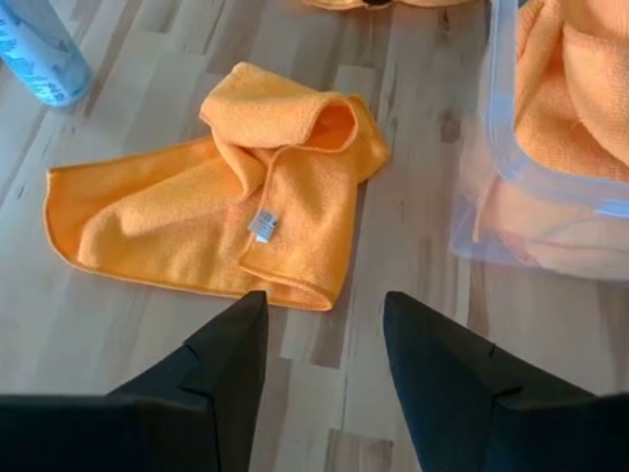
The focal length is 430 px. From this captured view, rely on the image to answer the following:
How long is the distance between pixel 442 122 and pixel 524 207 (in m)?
0.152

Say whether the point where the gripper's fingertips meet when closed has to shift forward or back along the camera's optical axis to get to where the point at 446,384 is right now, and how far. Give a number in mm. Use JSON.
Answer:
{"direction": "back", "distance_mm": 37}

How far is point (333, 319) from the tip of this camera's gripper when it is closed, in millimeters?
217

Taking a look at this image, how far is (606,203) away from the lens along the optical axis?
0.201 m

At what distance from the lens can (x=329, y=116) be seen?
310 mm

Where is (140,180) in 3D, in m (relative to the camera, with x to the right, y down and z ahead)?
(-0.146, -0.047, 0.348)

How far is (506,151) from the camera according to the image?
0.668 ft

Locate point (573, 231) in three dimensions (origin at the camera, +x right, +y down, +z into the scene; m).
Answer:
(0.156, -0.003, 0.263)

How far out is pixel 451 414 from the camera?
7.2 centimetres

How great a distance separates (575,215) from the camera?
0.243m

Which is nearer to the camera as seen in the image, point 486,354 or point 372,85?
point 486,354

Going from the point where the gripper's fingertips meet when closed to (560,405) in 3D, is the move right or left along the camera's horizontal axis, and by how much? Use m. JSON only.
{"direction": "right", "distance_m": 0.023}

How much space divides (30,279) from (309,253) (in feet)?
0.755

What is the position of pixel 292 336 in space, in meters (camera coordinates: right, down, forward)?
(-0.017, 0.075, 0.317)

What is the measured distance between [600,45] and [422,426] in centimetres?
22.5

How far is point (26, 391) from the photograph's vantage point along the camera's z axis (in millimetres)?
301

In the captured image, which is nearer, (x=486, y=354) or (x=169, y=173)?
(x=486, y=354)

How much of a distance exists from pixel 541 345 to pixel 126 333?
310 millimetres

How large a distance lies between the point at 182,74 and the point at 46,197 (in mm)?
179

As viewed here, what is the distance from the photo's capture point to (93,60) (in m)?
0.416

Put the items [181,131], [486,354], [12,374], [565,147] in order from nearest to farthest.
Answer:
[486,354]
[565,147]
[12,374]
[181,131]

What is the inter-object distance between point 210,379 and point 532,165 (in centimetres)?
18.6

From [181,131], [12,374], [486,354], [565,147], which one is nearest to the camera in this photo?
[486,354]

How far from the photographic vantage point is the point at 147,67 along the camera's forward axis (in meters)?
0.413

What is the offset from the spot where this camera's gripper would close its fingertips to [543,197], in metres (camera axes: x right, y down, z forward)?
(0.100, -0.038, 0.089)

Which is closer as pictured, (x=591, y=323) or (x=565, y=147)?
(x=565, y=147)

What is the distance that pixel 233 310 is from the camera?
3.57 inches
